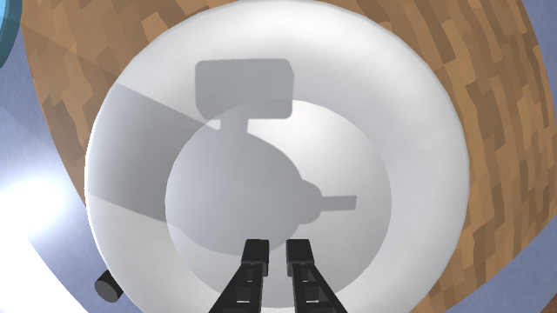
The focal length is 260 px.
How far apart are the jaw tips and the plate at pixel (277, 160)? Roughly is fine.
About 52 mm straight-line.
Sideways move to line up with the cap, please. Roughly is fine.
Estimate: 130 mm left.
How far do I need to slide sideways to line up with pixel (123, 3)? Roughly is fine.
103 mm left.
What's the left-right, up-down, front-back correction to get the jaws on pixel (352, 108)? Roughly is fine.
42 mm right, 63 mm up and 38 mm forward to reach pixel (352, 108).
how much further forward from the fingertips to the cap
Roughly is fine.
29 mm from the fingertips.
